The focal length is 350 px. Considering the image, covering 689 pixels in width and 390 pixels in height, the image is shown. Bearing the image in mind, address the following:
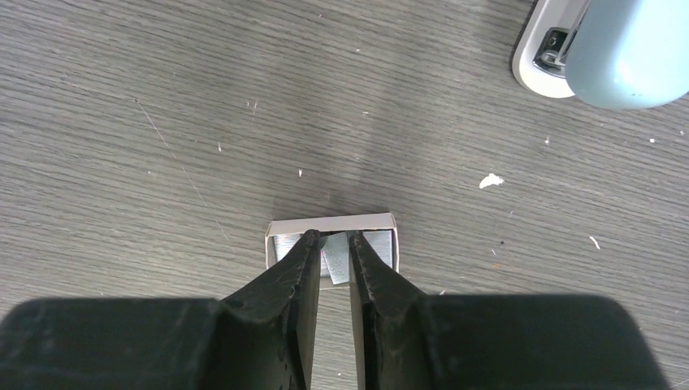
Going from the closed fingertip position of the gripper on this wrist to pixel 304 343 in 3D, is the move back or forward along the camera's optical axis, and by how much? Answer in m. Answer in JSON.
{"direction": "back", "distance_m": 0.058}

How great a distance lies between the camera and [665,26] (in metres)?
0.083

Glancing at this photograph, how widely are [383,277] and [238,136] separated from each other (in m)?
0.086

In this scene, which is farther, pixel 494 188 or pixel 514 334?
pixel 494 188

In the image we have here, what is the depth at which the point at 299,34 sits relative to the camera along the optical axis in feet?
0.418

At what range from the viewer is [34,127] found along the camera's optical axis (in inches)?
5.50

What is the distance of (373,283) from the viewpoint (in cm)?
9.0

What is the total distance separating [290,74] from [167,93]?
0.048 m

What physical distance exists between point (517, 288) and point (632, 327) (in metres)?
0.163

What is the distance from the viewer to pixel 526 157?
5.86 inches

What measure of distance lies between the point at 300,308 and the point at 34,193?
0.145 metres

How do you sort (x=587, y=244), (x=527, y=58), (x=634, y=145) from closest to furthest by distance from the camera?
1. (x=527, y=58)
2. (x=634, y=145)
3. (x=587, y=244)

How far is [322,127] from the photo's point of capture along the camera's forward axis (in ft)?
0.466

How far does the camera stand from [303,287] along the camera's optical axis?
0.295 ft

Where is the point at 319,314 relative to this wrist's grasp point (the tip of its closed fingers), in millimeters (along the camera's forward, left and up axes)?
(34, 8, -42)

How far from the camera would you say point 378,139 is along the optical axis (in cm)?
14.5

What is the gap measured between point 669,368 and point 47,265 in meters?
0.345

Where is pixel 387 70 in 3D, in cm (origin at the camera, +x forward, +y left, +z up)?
(13.3, -1.8, 4.9)

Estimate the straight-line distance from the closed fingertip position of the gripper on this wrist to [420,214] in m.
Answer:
0.042

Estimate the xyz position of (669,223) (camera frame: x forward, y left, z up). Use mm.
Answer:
(164, -156, -12)

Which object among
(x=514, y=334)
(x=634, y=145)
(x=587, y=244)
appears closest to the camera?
(x=514, y=334)

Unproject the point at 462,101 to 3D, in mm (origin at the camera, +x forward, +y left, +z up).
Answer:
(139, -49, 39)

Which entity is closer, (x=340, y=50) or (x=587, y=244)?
(x=340, y=50)

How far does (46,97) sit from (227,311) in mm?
149

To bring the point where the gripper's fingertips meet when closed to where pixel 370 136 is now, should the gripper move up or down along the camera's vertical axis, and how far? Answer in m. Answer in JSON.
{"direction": "up", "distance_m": 0.044}

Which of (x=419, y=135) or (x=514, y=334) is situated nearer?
(x=514, y=334)

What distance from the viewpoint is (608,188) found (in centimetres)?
15.6
